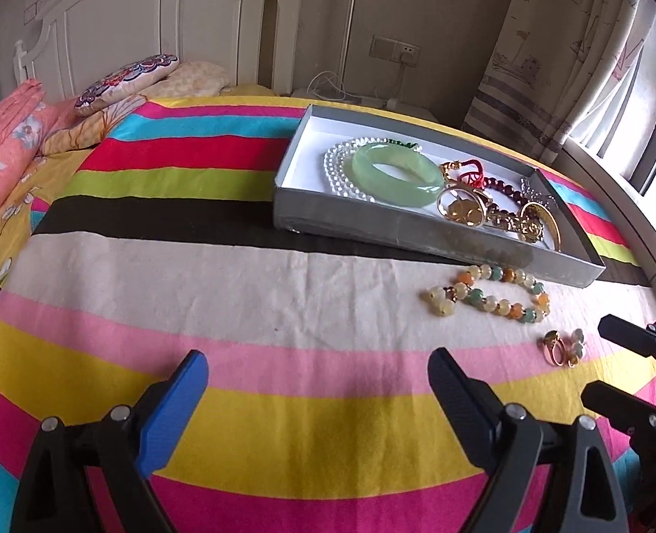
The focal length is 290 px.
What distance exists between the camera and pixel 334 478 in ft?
0.30

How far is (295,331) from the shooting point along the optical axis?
0.445 feet

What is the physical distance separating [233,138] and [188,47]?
2.992 feet

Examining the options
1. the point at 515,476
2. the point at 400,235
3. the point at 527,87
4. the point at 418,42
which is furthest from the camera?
the point at 418,42

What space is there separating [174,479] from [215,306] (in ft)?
0.29

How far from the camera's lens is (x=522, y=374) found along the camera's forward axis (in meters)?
0.13

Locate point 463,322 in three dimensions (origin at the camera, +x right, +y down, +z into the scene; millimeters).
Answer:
(79, 32, 153)

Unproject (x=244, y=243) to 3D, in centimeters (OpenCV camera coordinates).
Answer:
(-5.0, -1.4, 16.8)

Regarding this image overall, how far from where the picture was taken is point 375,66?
84.6 centimetres

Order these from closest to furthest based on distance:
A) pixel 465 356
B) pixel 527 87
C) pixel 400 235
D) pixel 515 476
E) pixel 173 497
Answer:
pixel 515 476 < pixel 173 497 < pixel 465 356 < pixel 400 235 < pixel 527 87

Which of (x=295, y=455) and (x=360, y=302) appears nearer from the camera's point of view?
(x=295, y=455)

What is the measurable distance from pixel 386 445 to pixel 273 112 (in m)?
0.35

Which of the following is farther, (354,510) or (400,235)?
(400,235)

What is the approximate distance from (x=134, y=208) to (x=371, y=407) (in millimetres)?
204

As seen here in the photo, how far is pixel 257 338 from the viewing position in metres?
0.13

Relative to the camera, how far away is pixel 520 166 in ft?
0.93

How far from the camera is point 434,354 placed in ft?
0.36

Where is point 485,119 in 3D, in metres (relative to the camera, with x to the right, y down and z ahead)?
(0.463, -0.431, 0.672)

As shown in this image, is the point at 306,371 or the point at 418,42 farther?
the point at 418,42

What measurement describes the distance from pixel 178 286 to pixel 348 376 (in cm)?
10.0

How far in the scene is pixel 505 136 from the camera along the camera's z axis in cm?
66.7

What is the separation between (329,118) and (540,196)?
9.84 inches

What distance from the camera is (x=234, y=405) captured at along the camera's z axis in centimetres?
10.8
